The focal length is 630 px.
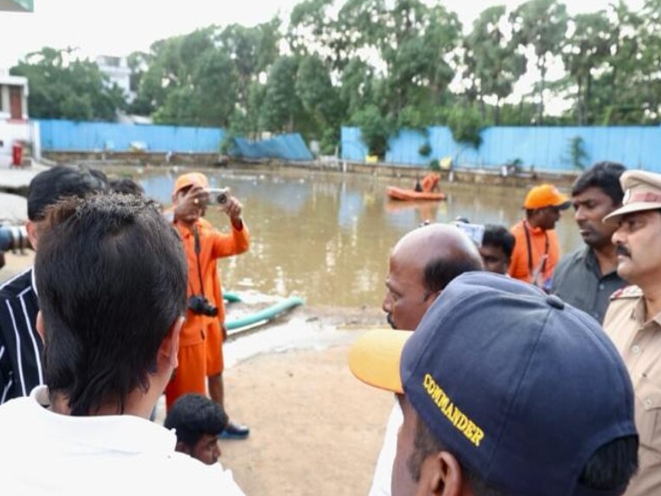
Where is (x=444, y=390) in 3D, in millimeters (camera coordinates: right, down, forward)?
(166, 210, 927)

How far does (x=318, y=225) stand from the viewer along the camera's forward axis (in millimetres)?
18631

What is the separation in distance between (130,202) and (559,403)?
2.97ft

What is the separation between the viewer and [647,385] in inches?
78.9

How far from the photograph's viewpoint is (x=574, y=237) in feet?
55.4

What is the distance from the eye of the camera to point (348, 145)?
4339cm

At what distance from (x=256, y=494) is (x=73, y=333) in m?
3.22

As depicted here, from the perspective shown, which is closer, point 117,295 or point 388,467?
point 117,295

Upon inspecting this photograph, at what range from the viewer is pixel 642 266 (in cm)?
220

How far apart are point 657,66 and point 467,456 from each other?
1312 inches

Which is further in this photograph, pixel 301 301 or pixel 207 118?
pixel 207 118

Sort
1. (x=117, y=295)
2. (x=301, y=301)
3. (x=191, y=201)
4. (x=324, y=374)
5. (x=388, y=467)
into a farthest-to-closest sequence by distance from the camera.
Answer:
(x=301, y=301) → (x=324, y=374) → (x=191, y=201) → (x=388, y=467) → (x=117, y=295)

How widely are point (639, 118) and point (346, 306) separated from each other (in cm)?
2800

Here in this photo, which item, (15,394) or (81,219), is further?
(15,394)

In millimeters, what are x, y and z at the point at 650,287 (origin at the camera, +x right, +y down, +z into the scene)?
(1076, 137, 2203)

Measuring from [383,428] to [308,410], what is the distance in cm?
70

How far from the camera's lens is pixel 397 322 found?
2120 millimetres

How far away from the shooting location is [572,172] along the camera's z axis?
30.3m

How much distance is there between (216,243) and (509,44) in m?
36.5

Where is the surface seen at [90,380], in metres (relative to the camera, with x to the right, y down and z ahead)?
(-0.44, 0.24, 1.11)

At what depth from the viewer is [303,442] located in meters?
4.76

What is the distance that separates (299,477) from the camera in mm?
4257

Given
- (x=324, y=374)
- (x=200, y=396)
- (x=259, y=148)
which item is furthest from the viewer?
(x=259, y=148)
